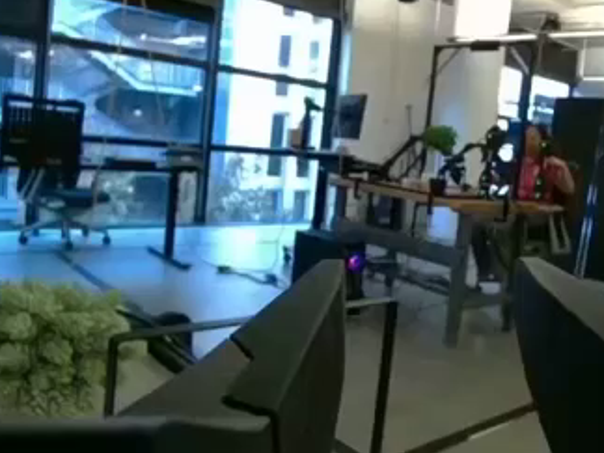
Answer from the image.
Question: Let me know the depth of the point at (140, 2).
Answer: 432.6 centimeters

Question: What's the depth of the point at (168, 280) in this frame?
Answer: 367.3 centimeters

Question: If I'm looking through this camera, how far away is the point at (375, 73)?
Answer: 461.5 centimeters

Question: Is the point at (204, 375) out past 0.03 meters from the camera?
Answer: yep

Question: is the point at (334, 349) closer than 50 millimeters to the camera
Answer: nope

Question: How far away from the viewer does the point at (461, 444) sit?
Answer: 219.3 centimeters

